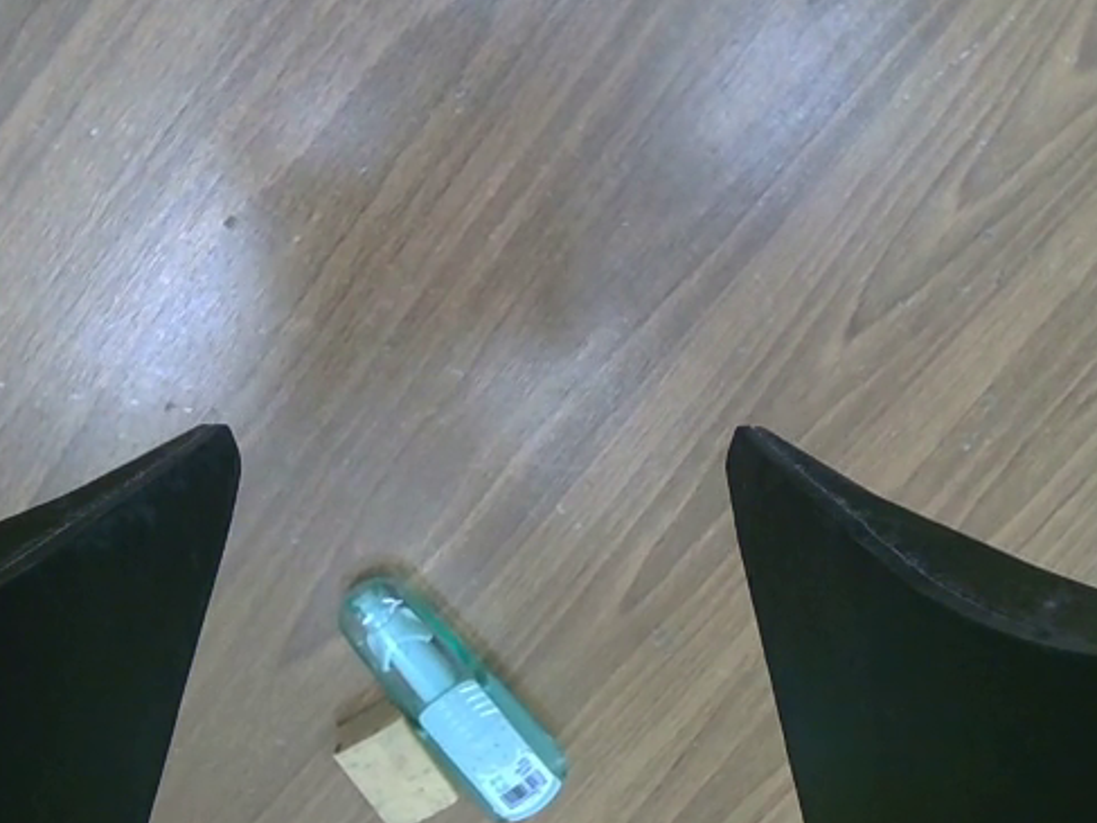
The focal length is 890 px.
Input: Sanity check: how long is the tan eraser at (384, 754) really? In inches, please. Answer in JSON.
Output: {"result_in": 1.4}
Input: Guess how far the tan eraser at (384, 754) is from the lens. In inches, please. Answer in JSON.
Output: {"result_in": 9.4}
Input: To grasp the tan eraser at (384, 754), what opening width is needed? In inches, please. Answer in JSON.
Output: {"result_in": 0.8}
